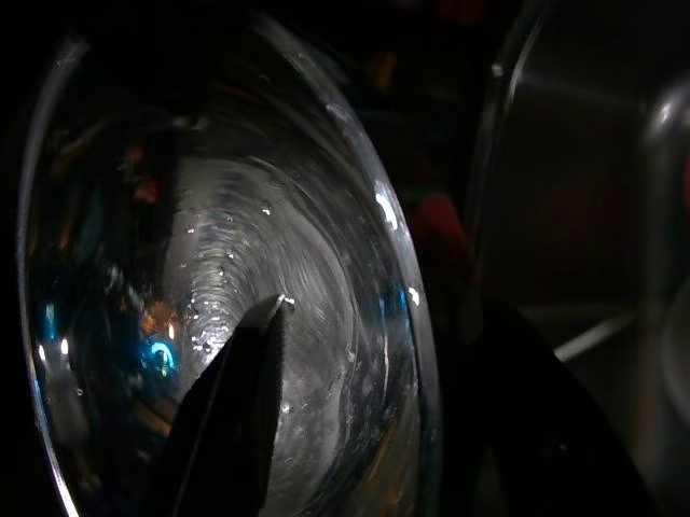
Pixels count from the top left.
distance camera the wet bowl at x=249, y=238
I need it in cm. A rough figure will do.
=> 15 centimeters.
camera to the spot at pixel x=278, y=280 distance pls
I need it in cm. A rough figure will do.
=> 14 centimeters.
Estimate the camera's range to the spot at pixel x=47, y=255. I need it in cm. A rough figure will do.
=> 16 centimeters.
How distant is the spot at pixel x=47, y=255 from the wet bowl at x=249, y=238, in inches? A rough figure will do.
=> 3 inches.
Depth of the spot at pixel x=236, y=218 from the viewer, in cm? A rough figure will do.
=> 15 centimeters.
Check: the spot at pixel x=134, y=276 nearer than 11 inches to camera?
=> Yes.
